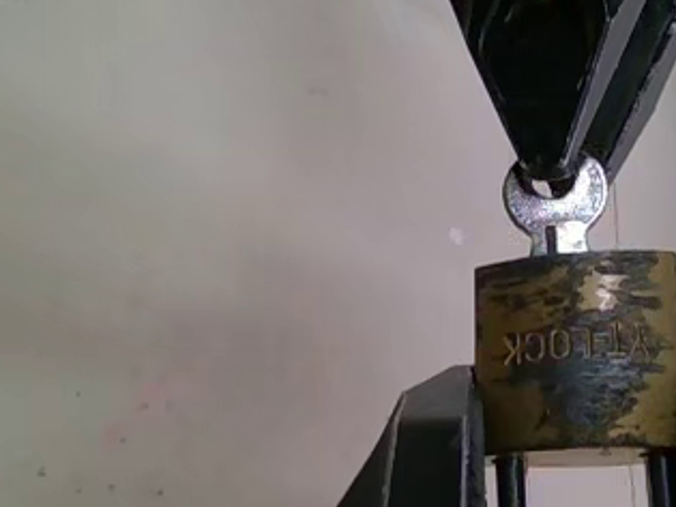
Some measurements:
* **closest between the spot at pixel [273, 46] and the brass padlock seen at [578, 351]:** brass padlock seen at [578, 351]
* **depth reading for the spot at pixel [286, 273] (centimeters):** 20
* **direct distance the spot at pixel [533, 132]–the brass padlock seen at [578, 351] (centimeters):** 3
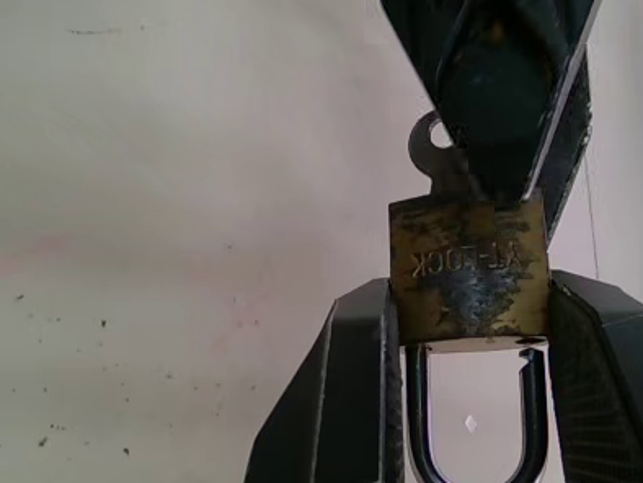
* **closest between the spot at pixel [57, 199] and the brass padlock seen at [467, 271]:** brass padlock seen at [467, 271]
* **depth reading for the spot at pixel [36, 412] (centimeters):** 14
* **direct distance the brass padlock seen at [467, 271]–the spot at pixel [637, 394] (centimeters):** 3
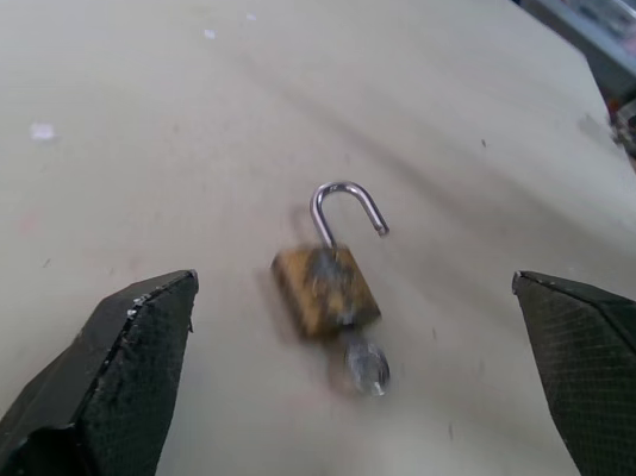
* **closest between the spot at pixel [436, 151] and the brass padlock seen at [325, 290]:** brass padlock seen at [325, 290]
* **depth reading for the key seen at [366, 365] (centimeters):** 12
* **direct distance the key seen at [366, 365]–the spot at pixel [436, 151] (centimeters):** 14
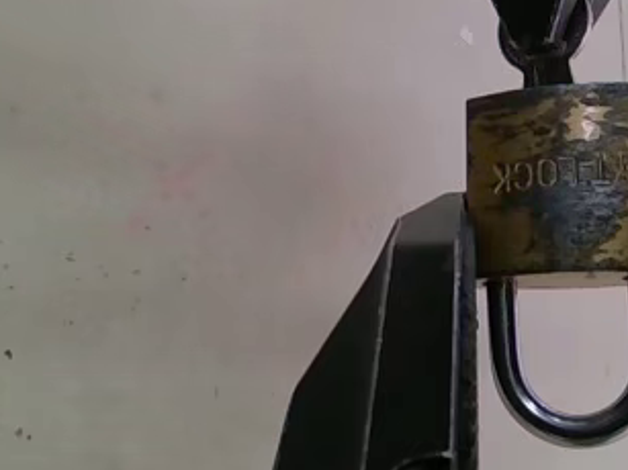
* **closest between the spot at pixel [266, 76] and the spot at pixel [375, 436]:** spot at pixel [375, 436]
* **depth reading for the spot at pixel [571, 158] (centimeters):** 9
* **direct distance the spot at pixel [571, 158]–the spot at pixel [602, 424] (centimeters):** 3
